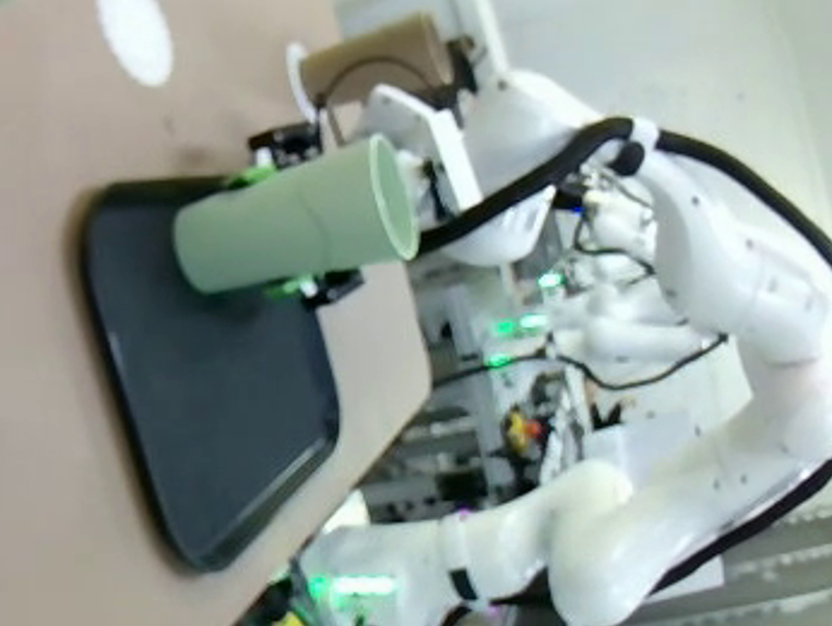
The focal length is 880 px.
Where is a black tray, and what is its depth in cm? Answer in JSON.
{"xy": [222, 381], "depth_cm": 65.1}
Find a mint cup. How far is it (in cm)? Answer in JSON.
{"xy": [335, 213], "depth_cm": 56.3}
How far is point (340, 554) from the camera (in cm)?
111.6
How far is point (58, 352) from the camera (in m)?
0.482
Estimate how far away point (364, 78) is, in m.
0.910
